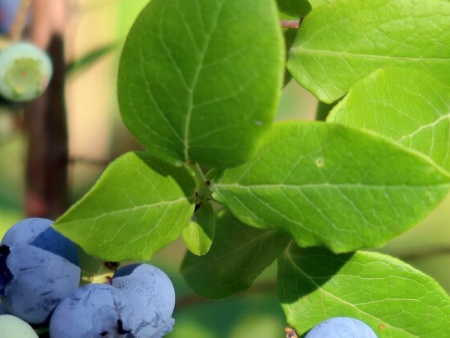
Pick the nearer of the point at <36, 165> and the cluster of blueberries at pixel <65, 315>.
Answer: cluster of blueberries at pixel <65, 315>
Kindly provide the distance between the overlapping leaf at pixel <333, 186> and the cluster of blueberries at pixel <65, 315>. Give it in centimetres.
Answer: 4.8
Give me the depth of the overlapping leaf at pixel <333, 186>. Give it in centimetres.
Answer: 19.8
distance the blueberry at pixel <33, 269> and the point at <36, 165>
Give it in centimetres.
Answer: 8.6
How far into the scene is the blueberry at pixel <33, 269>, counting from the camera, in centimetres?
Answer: 21.5
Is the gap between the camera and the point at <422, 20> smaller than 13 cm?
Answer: No.
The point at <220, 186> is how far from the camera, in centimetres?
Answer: 21.0
